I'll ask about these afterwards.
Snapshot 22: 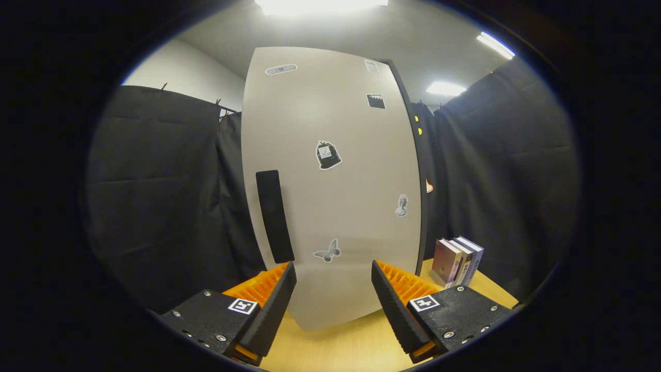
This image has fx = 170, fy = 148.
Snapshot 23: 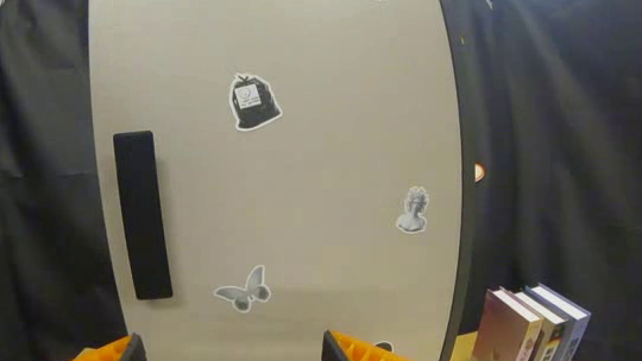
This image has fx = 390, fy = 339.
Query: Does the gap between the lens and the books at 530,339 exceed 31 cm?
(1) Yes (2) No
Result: (1)
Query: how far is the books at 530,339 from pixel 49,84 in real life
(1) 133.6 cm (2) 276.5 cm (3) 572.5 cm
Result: (1)
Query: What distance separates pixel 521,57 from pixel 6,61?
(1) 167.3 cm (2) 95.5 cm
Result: (1)
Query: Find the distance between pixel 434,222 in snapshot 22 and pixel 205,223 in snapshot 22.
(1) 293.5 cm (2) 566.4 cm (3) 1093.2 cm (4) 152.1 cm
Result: (4)
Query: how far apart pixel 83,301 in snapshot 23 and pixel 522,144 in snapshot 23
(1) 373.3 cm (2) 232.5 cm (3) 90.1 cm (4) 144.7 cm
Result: (4)
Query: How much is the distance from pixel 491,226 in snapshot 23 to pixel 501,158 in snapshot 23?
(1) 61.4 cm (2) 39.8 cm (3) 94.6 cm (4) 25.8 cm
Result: (4)
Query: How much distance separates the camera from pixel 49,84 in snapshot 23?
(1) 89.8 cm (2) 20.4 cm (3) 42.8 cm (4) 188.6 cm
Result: (1)
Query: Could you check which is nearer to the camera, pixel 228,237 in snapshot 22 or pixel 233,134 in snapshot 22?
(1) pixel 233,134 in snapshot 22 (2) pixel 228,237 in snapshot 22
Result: (2)
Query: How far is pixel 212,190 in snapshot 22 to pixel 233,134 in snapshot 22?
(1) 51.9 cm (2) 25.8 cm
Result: (1)
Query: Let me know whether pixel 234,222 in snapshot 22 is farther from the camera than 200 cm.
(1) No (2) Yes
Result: (1)
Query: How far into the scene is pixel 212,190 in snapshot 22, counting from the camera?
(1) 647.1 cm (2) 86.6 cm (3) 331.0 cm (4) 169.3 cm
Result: (2)
